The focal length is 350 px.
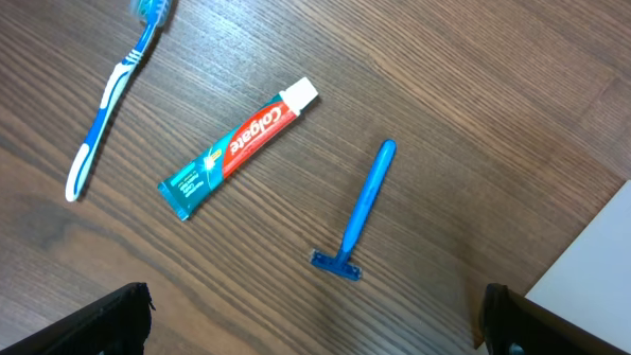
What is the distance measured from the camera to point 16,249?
283 mm

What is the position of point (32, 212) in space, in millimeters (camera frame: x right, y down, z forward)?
(-231, 29, 279)

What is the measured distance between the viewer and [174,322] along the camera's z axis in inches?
11.39

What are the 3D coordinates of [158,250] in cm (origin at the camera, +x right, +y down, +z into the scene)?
(-12.9, 6.0, 28.1)

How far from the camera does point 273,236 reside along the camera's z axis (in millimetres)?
278

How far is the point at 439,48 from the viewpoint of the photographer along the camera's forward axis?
25.7 centimetres

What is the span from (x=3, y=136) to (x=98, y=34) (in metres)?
0.112

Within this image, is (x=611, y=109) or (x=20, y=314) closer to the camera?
(x=611, y=109)

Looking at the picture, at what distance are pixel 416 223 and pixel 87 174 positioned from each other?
0.871 ft

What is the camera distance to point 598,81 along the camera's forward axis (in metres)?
0.258

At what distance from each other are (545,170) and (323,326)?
0.717 ft

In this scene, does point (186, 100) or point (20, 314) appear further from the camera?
point (20, 314)

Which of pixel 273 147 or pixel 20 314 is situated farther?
pixel 20 314

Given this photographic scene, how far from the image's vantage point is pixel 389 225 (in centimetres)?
27.5

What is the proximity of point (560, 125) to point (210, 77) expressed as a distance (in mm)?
272

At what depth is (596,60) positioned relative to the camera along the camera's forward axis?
256 mm

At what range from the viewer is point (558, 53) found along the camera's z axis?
0.256 meters

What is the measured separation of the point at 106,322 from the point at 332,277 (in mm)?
219

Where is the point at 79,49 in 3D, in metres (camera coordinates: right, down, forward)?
(-0.181, -0.098, 0.262)

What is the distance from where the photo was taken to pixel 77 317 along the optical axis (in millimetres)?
72

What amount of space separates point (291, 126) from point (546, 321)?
219 millimetres
